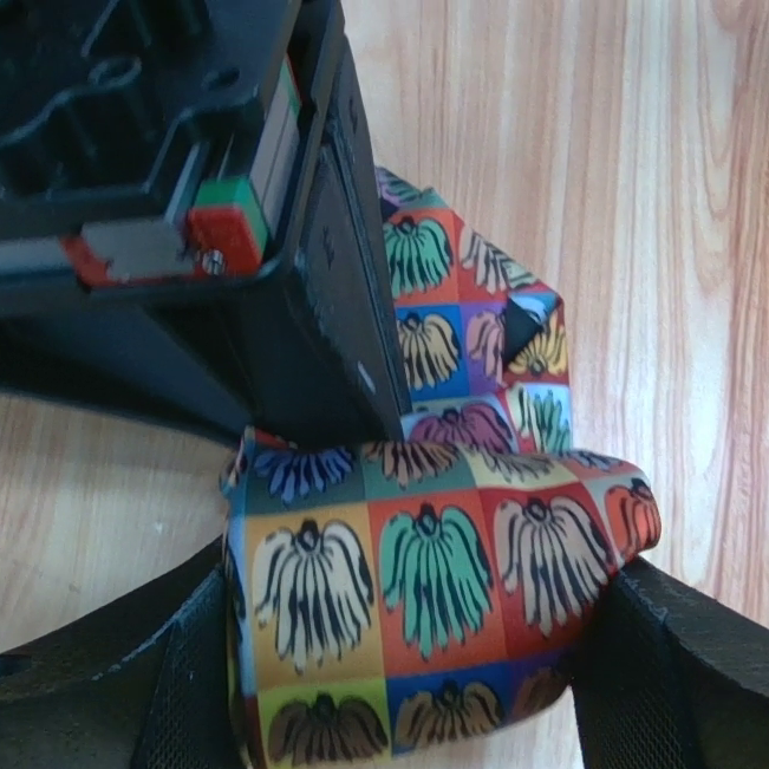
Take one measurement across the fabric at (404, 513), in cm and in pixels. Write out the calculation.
Real span: about 6.3 cm
Edges: (247, 433), (592, 609)
Span in the image = sqrt((592 - 247)^2 + (609 - 433)^2) = 387 px
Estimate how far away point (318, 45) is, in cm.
9.5
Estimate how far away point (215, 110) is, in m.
0.073
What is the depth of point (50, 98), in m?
0.068
